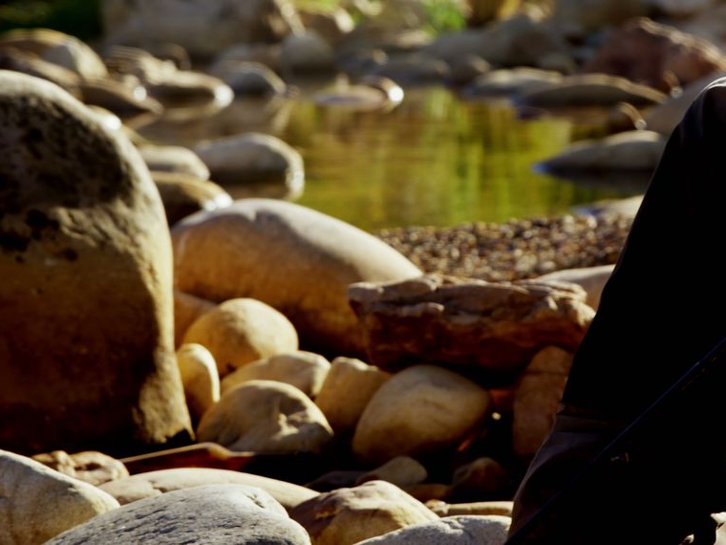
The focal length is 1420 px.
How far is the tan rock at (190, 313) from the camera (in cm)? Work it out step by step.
Endpoints: (178, 290), (178, 347)
Actual size: about 20.2 cm
Size in the image = 347 - 290 = 57 px
Distance = focal length * actual size / size in the image = 1420 * 20.2 / 57 = 503.2 cm
